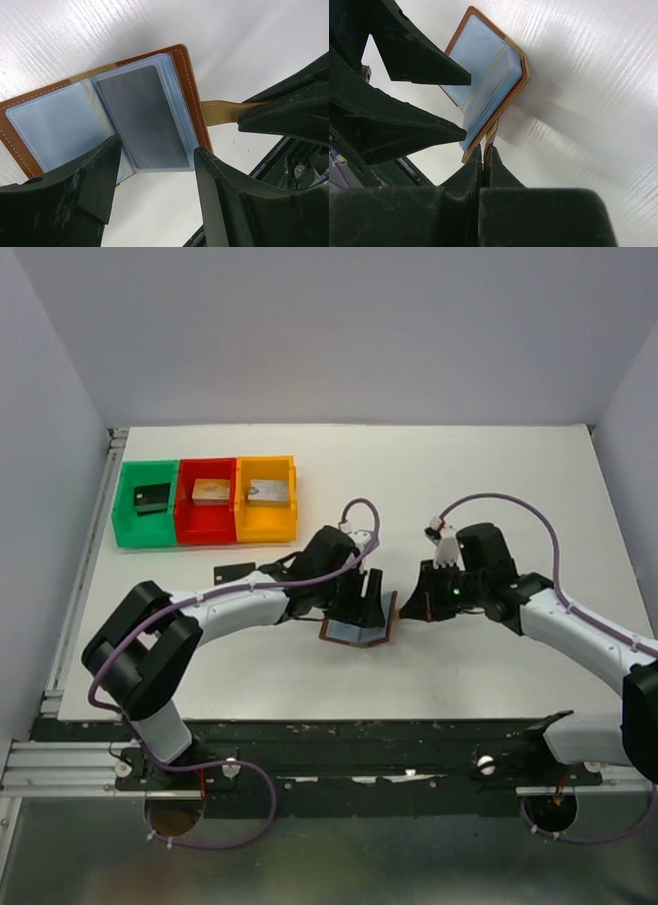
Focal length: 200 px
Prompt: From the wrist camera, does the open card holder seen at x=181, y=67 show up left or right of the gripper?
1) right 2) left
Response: 1)

